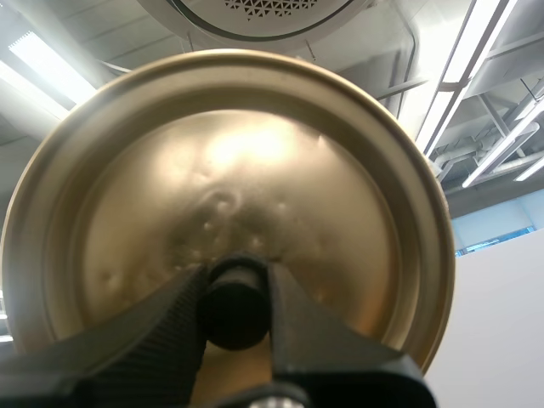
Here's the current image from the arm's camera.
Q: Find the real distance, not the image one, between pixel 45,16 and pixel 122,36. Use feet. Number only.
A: 0.9
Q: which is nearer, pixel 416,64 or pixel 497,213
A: pixel 416,64
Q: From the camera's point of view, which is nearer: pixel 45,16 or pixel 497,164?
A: pixel 45,16
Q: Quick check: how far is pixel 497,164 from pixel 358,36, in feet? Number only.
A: 9.3
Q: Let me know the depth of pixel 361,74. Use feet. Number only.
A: 5.5
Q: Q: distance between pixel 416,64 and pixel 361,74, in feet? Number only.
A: 0.9
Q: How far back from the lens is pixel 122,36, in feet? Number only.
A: 4.8
